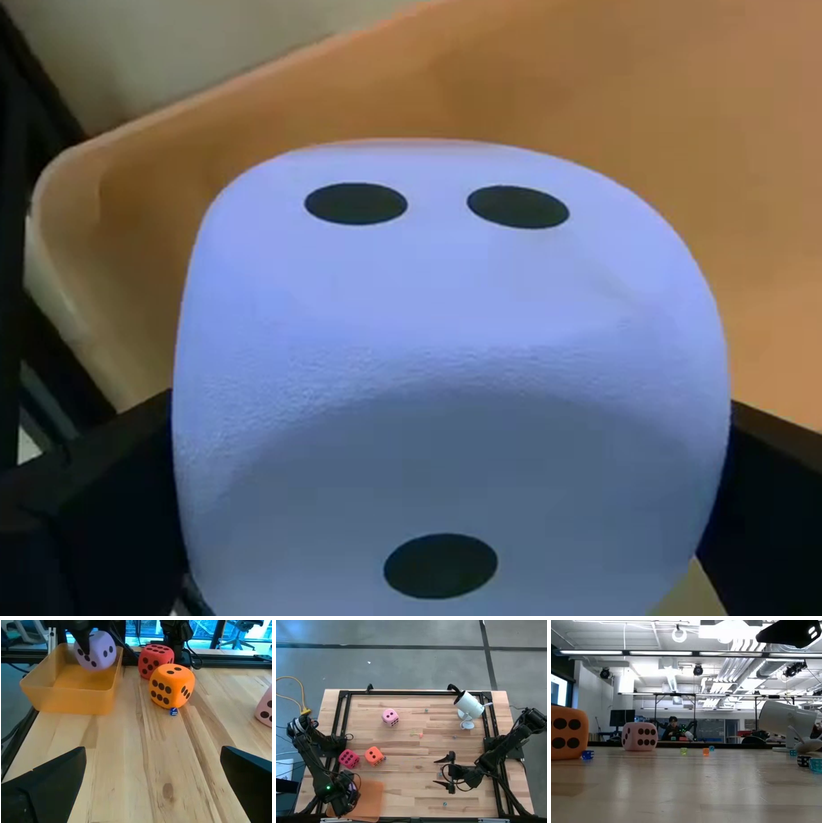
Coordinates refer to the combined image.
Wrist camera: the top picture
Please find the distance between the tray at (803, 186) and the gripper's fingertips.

Approx. 142 millimeters.

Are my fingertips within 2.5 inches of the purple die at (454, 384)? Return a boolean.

True

